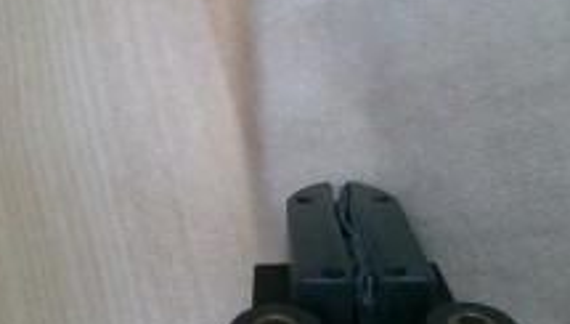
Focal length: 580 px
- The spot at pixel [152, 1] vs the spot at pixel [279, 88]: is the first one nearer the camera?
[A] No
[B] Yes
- A
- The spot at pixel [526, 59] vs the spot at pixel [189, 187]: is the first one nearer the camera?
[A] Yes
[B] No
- A
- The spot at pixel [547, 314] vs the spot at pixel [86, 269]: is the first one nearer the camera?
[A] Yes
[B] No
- A
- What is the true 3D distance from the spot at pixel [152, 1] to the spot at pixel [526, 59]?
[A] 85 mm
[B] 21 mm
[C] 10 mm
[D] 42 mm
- A
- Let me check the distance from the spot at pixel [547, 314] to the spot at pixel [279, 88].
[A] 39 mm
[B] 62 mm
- B
